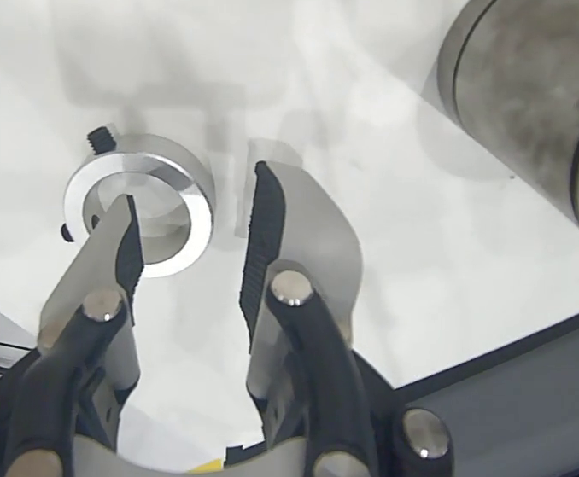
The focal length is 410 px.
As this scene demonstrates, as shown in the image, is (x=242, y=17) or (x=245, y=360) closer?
(x=242, y=17)

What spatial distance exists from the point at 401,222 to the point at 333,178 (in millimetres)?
31

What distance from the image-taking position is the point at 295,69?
11.6 cm

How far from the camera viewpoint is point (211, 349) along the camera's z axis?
18.6 centimetres

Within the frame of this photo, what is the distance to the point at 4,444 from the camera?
0.06 metres

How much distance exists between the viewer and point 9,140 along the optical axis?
0.12 metres

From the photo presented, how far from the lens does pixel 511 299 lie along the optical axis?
0.587 ft

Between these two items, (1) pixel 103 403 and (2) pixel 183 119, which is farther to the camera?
(2) pixel 183 119

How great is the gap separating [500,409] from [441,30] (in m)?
0.60

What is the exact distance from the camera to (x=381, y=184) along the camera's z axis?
142 millimetres

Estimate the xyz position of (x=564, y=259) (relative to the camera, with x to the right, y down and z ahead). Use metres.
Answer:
(0.100, 0.008, 0.169)

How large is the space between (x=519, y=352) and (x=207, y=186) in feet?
1.72

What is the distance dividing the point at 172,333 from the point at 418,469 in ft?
0.43

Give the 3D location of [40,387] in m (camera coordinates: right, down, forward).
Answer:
(-0.043, 0.027, 0.065)

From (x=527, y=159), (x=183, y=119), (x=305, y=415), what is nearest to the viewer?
(x=305, y=415)

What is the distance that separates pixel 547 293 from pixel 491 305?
0.071 ft

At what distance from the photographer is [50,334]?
75 millimetres

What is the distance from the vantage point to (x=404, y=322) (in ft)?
0.60

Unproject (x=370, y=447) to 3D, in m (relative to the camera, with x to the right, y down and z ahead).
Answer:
(0.012, 0.032, 0.068)

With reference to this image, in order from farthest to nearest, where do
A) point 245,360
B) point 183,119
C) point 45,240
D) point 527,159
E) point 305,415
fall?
point 245,360, point 45,240, point 183,119, point 527,159, point 305,415

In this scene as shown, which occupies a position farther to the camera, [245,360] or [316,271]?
[245,360]

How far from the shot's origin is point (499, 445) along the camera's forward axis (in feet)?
2.12
